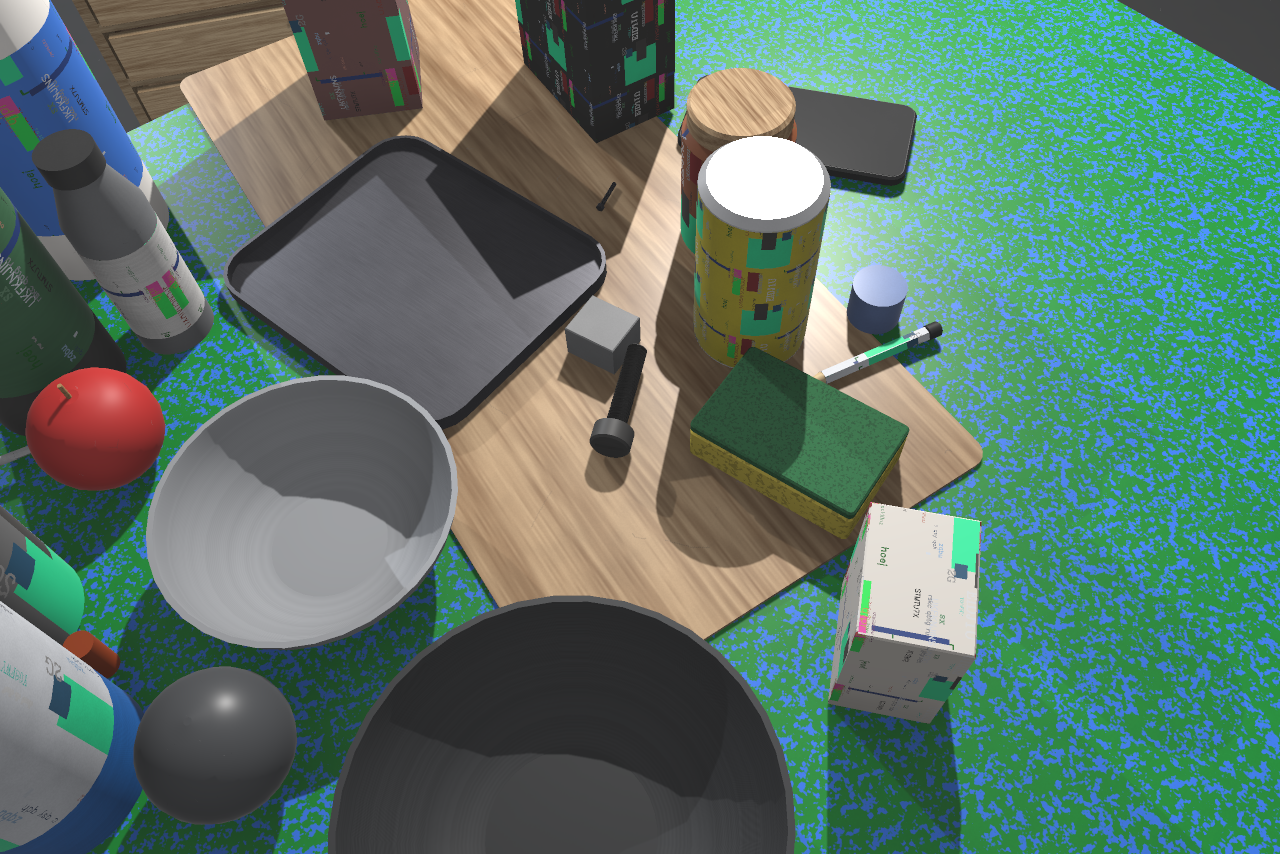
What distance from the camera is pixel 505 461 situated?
1.856 ft

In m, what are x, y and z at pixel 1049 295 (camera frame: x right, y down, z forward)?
(0.248, -0.080, 0.623)

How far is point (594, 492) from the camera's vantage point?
554 millimetres

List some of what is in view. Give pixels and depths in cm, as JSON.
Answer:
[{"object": "ball", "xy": [215, 745], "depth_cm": 42.5}, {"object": "sponge", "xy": [798, 441], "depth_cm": 53.3}]

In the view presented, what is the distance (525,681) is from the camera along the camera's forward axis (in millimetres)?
480

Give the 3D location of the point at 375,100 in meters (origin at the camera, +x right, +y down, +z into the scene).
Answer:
(-0.183, -0.226, 0.712)

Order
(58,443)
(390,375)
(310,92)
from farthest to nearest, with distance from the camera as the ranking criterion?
(310,92) > (390,375) > (58,443)

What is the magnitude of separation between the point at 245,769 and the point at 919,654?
0.283m

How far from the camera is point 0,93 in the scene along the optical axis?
53.5 centimetres

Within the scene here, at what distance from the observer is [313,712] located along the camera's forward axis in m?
0.496

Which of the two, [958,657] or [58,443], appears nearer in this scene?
[958,657]

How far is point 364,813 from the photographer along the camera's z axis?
0.432 m

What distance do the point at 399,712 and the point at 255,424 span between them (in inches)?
7.27

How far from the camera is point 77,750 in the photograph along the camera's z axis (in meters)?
0.425

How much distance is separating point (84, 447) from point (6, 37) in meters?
0.211

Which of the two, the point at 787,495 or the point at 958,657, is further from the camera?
the point at 787,495

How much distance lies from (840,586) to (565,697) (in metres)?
0.150

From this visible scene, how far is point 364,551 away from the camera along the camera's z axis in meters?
0.537
